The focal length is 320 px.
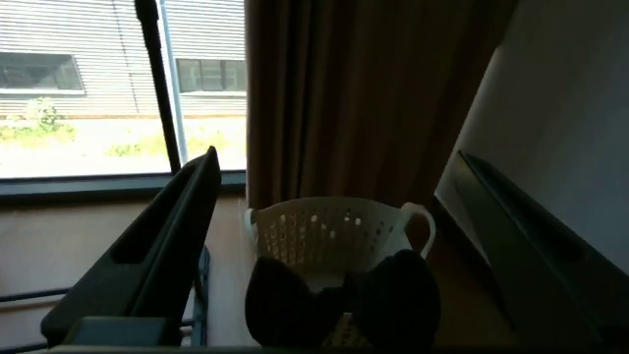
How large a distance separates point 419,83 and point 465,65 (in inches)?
5.90

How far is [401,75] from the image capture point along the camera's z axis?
937 mm

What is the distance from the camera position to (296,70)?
2.738 ft

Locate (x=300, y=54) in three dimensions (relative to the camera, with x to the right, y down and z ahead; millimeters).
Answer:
(-33, -312, 804)

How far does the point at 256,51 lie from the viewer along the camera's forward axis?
2.513ft

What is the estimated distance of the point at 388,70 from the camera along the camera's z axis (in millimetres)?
920

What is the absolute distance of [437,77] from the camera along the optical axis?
97.4cm

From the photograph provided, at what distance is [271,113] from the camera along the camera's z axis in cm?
89.1

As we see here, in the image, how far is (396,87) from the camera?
0.959 metres

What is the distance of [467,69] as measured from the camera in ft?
3.210

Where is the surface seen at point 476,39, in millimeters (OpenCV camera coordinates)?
(477, -404, 925)

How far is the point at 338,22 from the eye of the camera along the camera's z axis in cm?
78.8

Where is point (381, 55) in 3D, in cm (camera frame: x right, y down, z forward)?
(19.1, -34.0, 88.4)
